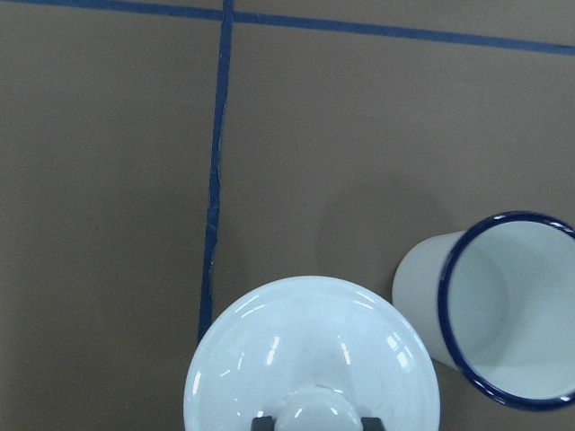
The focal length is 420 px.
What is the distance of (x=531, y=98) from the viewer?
366 millimetres

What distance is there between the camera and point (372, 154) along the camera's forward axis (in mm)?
347

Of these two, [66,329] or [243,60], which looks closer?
[66,329]

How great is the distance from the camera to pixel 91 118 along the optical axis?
0.332 metres

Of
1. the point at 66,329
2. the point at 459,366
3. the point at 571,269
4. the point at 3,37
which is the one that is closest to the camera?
the point at 459,366

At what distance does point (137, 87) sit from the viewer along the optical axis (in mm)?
338

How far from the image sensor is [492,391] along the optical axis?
221mm

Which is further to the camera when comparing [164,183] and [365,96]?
[365,96]

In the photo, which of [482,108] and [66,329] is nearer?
[66,329]

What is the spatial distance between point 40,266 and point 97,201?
6.3 cm

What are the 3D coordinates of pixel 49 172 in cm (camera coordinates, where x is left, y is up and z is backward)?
(18.5, 3.5, -32.4)

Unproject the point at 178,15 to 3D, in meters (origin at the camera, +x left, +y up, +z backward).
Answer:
(0.091, 0.169, -0.349)

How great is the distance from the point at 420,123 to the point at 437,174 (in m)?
0.046

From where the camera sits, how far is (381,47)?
36.0 cm

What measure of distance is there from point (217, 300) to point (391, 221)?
0.501 ft

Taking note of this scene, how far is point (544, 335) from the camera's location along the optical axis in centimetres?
28.2

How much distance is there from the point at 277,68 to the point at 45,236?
0.744 ft

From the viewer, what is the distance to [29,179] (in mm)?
322

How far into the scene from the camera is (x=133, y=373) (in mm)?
310

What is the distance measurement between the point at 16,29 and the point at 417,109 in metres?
0.337

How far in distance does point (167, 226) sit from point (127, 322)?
7.8cm

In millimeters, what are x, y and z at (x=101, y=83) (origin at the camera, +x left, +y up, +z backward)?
(150, 108, -336)

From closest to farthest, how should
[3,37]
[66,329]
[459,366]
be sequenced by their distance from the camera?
[459,366] → [66,329] → [3,37]
